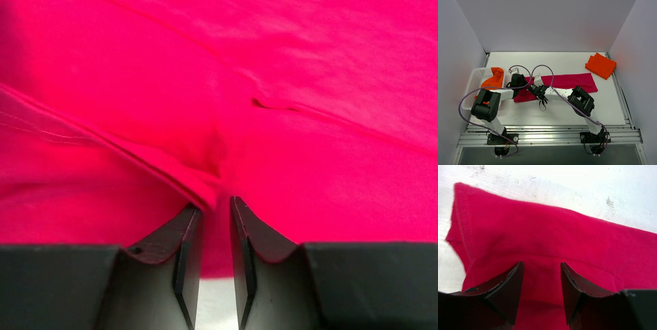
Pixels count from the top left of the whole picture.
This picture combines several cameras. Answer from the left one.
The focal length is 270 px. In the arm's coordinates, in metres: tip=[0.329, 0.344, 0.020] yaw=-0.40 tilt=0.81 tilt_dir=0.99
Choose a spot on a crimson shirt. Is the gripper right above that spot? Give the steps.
Crimson shirt: pixel (273, 69)
Spot straight below the gripper: (212, 198)
Gap right in the image ≈ 0.039 m
Gap up in the image ≈ 0.075 m
Image right, in the arm's axes = (cos(yaw), sin(yaw)) = (cos(-0.40), sin(-0.40)) = (0.921, -0.389)
Image up, in the arm's axes = (-sin(yaw), cos(yaw)) = (0.389, 0.921)
Move = gap right * image right + gap up * image up = 0.039 * (0.921, -0.389) + 0.075 * (0.389, 0.921) = (0.065, 0.054) m
Goal = tip + move = (0.329, 0.344) + (0.065, 0.054) = (0.394, 0.398) m
Distance to move = sqrt(0.065^2 + 0.054^2) = 0.085 m
Lined up (within 0.02 m)? 0.085 >= 0.02, so no
